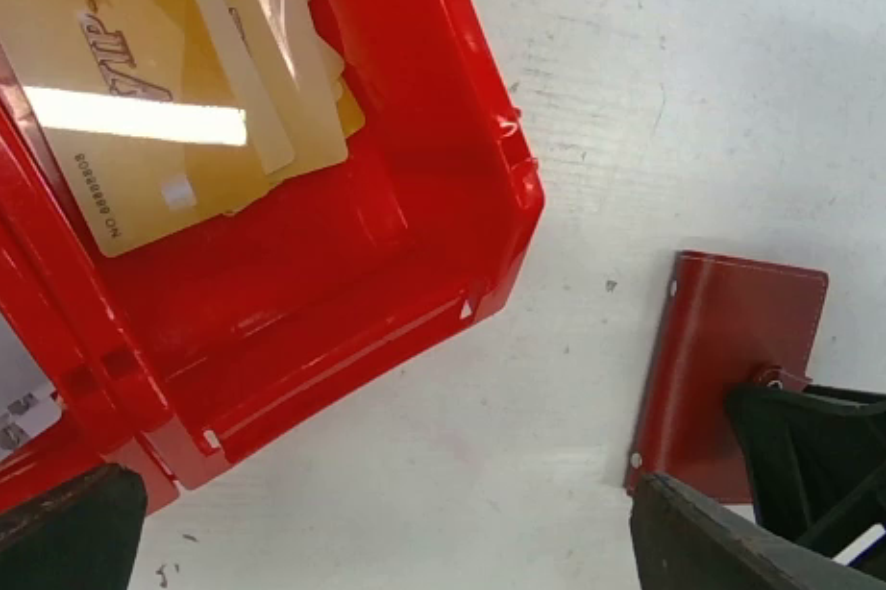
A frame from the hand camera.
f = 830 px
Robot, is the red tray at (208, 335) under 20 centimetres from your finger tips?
Yes.
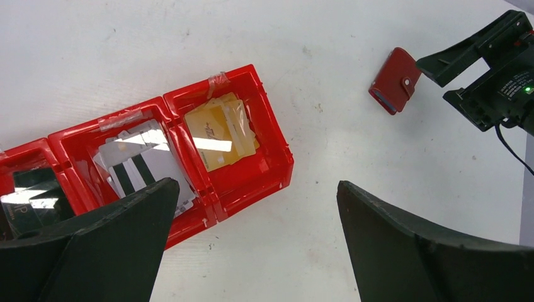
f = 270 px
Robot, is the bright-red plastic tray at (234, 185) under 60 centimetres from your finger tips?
Yes.
